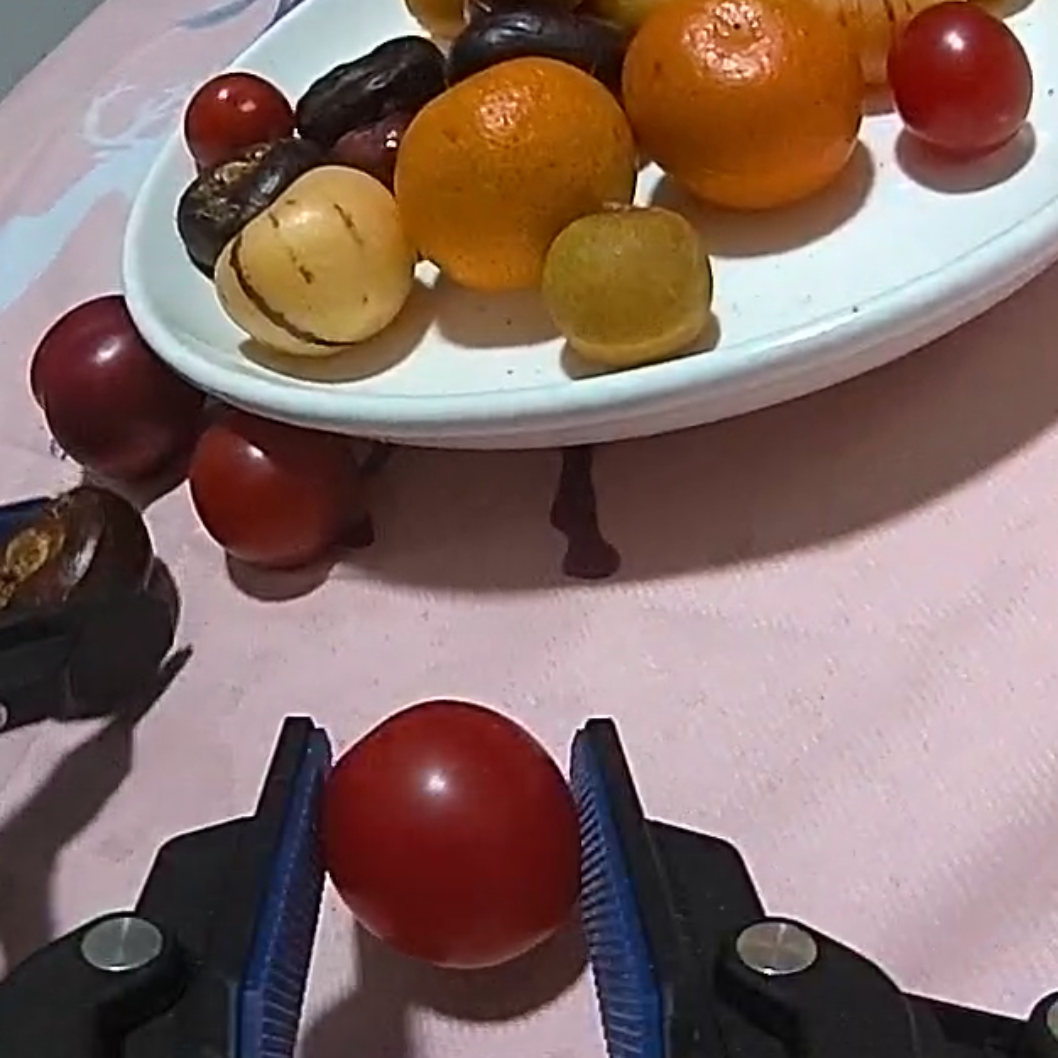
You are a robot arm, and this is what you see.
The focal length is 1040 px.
Moving the tomato located at (450, 827) and the yellow fruit located at (526, 147) only sideways so that one eclipses the other as seen from the camera, which gets eclipsed, the tomato located at (450, 827) or the yellow fruit located at (526, 147)?
Answer:
The yellow fruit
In top-left-origin pixel coordinates, is the y of the yellow fruit located at (526, 147) minus the y of the tomato located at (450, 827) positive or negative?
Answer:
Negative
